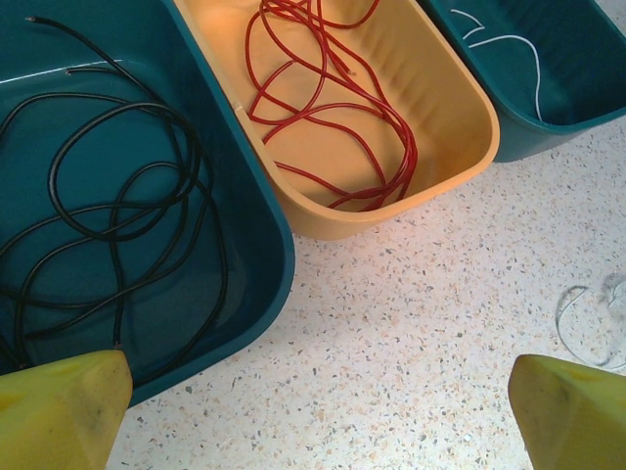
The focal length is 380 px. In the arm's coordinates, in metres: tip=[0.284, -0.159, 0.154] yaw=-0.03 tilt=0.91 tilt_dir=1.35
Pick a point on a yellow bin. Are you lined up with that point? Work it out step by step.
Yellow bin: at (426, 82)
Where the gripper would land if it went straight down: (260, 389)
Error right in the picture ≈ 0.108 m
Error up in the picture ≈ 0.215 m
Picture right, in the arm's axes = (cos(yaw), sin(yaw)) = (cos(-0.03), sin(-0.03)) = (1.000, -0.030)
Picture up, in the arm's axes = (-sin(yaw), cos(yaw)) = (0.030, 1.000)
Move = error right × picture right + error up × picture up = 0.108 × (1.000, -0.030) + 0.215 × (0.030, 1.000) = (0.114, 0.212) m
Target = tip + move = (0.284, -0.159) + (0.114, 0.212) = (0.398, 0.053) m
Distance to move = √(0.114² + 0.212²) = 0.241 m
Lined up (within 0.02 m)? 0.241 ≥ 0.02, so no
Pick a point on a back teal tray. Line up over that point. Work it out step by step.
Back teal tray: at (581, 46)
Where the gripper would land if it went straight down: (260, 389)
Error right in the picture ≈ 0.263 m
Error up in the picture ≈ 0.286 m
Picture right, in the arm's axes = (cos(yaw), sin(yaw)) = (cos(-0.03), sin(-0.03)) = (1.000, -0.030)
Picture up, in the arm's axes = (-sin(yaw), cos(yaw)) = (0.030, 1.000)
Move = error right × picture right + error up × picture up = 0.263 × (1.000, -0.030) + 0.286 × (0.030, 1.000) = (0.272, 0.278) m
Target = tip + move = (0.284, -0.159) + (0.272, 0.278) = (0.556, 0.119) m
Distance to move = √(0.272² + 0.278²) = 0.389 m
Lined up to begin with (within 0.02 m)? 0.389 ≥ 0.02, so no
